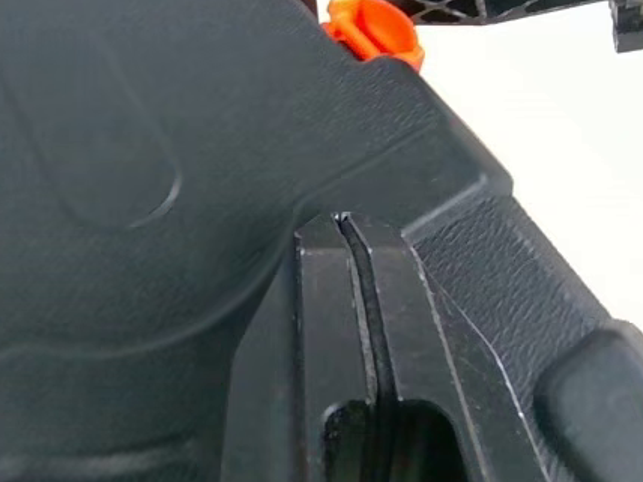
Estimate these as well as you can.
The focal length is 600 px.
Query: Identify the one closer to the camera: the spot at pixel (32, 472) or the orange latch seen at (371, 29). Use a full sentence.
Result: Between the spot at pixel (32, 472) and the orange latch seen at (371, 29), the one closer to the camera is the spot at pixel (32, 472).
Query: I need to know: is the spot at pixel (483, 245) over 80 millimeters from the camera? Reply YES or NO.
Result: YES
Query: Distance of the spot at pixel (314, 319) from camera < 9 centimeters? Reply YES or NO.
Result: YES
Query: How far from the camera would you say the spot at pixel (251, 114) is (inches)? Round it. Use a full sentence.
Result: The distance from the camera to the spot at pixel (251, 114) is 5 inches.
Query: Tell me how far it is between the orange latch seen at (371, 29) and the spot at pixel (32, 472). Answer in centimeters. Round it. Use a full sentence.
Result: Between the orange latch seen at (371, 29) and the spot at pixel (32, 472), the distance is 11 centimeters.
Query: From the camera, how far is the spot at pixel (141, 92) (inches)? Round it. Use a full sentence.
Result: The spot at pixel (141, 92) sits 5 inches from the camera.
